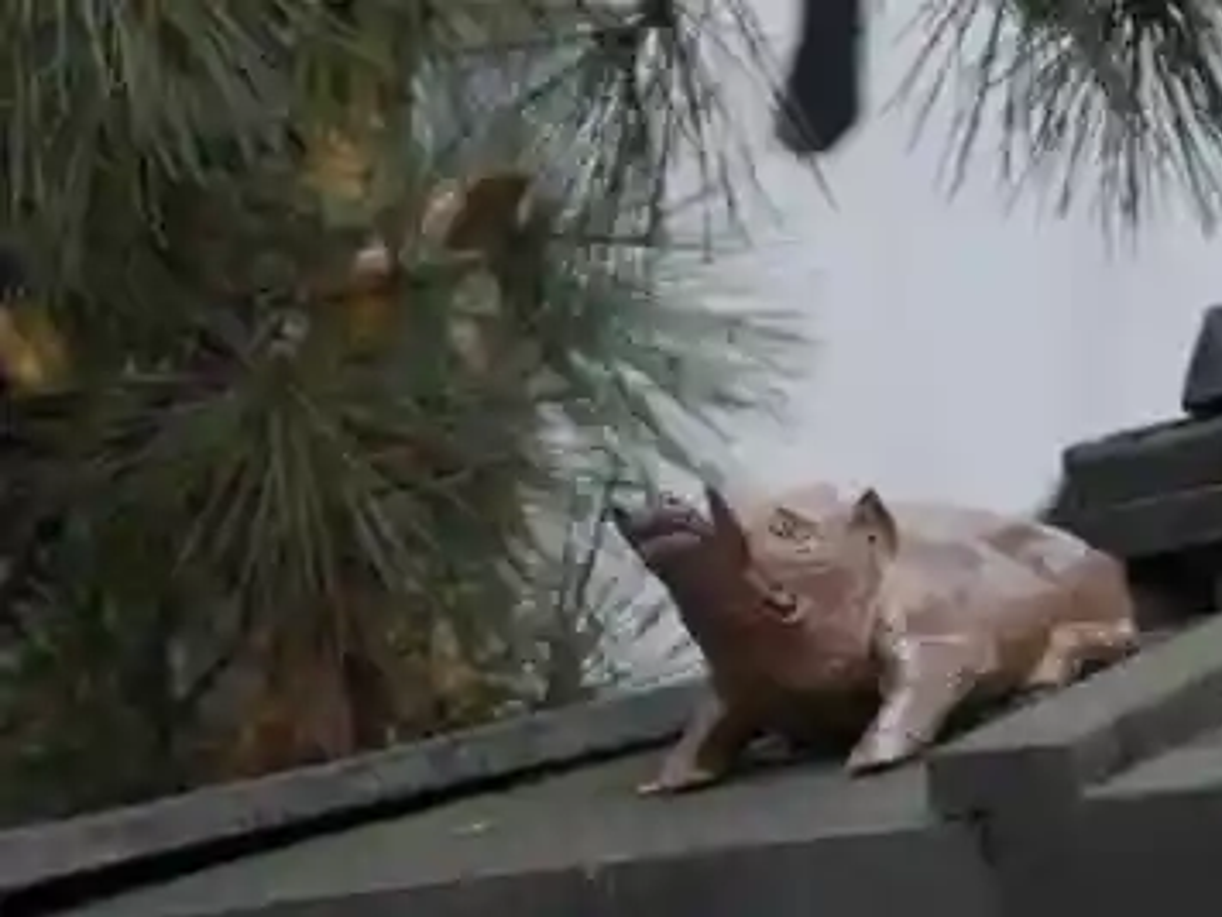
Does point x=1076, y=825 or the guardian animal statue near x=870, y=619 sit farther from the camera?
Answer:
the guardian animal statue near x=870, y=619
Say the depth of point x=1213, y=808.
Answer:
8.7 feet
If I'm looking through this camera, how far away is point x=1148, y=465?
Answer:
11.7 feet
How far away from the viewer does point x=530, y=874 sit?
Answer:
9.5 feet
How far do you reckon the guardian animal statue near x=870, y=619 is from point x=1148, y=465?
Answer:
1.6 feet
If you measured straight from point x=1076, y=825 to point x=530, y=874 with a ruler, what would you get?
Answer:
1.2 feet
